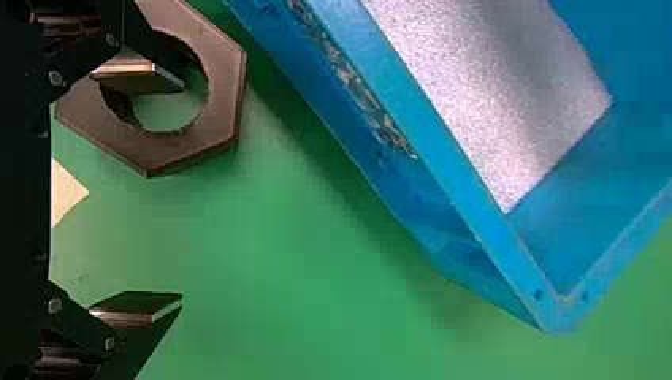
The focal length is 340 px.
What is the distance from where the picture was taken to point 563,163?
0.908ft

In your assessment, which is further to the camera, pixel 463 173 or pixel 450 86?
pixel 450 86

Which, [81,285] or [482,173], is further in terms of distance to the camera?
[482,173]

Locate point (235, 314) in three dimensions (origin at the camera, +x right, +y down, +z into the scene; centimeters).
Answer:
(-7.3, 8.7, 24.3)

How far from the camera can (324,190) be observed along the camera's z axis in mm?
253

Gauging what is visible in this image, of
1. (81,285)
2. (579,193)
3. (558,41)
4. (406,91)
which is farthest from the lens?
(558,41)

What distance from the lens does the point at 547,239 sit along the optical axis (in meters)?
0.229

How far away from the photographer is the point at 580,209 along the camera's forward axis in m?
0.230

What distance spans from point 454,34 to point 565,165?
0.138 meters

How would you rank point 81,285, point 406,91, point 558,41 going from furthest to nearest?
point 558,41, point 81,285, point 406,91

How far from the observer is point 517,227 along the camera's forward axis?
0.837 feet

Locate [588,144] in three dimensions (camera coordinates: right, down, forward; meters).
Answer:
(0.204, -0.039, 0.275)

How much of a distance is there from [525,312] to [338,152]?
0.158m

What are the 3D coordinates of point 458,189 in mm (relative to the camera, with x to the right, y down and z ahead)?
(57, -2, 160)

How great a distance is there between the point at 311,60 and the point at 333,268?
14.9cm

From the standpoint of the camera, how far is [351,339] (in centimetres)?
26.7

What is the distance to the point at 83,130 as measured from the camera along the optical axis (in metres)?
0.168

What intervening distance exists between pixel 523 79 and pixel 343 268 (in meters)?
0.207

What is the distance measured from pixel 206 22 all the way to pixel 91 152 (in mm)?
114

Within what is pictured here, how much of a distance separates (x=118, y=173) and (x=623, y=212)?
31.7 cm

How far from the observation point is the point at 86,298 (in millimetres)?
220

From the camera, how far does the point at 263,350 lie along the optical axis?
0.250 m

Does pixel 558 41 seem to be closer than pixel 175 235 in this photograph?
No
